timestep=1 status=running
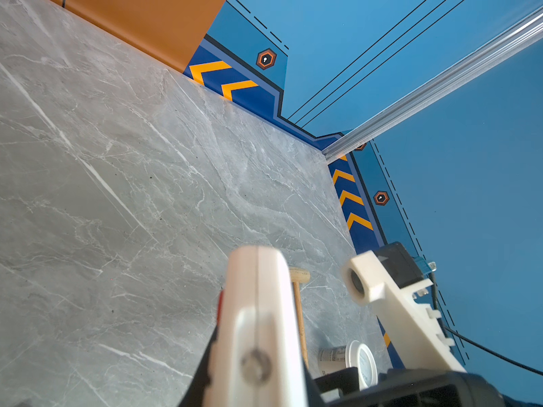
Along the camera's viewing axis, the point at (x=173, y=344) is 26 centimetres out.
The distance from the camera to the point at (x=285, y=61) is 52 centimetres.
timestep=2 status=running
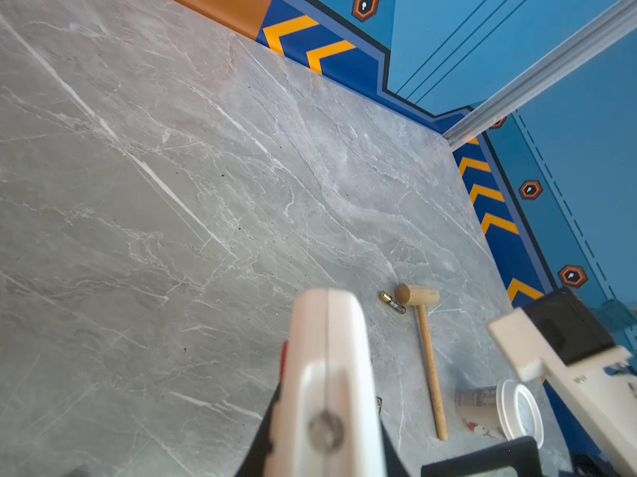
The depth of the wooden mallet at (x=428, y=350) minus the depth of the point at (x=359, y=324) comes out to 29 centimetres.
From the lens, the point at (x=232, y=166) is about 30 centimetres away.
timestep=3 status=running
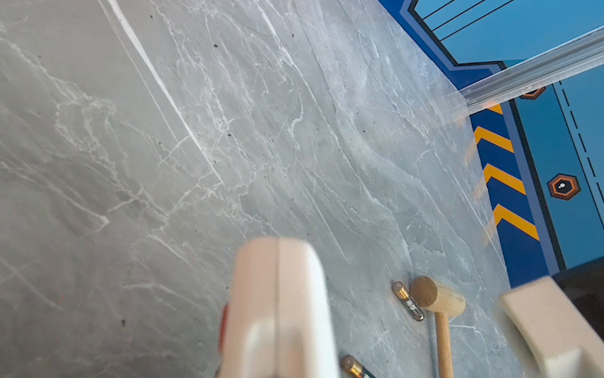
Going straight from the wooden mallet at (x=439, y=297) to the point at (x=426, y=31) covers 47 centimetres.
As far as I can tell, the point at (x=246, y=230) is 21 centimetres from the camera.
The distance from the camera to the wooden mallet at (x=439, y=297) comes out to 33 centimetres.
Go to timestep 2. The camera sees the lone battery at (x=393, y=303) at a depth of 36 centimetres.
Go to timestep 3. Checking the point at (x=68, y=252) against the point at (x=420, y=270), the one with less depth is the point at (x=68, y=252).
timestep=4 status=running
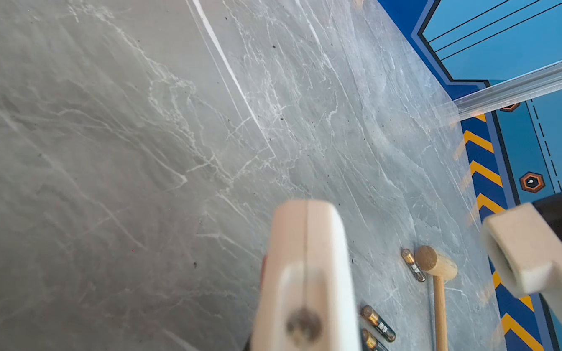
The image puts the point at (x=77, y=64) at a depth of 13 centimetres.
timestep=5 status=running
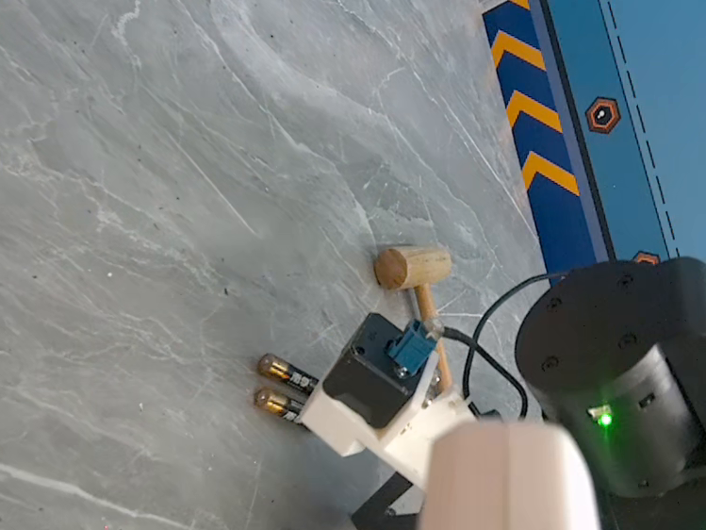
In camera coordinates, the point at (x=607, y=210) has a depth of 78 centimetres.
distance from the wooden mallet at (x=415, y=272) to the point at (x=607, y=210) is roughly 45 centimetres
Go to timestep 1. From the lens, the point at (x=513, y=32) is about 58 centimetres away.
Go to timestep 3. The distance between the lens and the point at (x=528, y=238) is 68 centimetres.
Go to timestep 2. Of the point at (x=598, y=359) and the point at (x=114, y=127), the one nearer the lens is the point at (x=598, y=359).
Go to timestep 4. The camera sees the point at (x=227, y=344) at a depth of 16 centimetres.
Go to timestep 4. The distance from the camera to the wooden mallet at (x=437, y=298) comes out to 33 centimetres.
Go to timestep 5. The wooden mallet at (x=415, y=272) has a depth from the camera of 44 centimetres.
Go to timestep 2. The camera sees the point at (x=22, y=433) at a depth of 16 centimetres.
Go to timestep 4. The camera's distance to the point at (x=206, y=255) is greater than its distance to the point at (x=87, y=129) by 3 centimetres.
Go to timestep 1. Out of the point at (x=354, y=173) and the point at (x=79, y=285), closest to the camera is the point at (x=79, y=285).
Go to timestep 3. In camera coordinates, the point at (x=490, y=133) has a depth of 76 centimetres.
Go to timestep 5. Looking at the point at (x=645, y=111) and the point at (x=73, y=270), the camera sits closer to the point at (x=73, y=270).
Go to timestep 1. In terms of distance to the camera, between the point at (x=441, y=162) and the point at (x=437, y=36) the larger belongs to the point at (x=441, y=162).
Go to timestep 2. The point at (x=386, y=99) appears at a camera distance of 61 centimetres.
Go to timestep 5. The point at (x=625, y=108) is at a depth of 77 centimetres.
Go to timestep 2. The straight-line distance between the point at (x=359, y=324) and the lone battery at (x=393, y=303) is 31 centimetres.
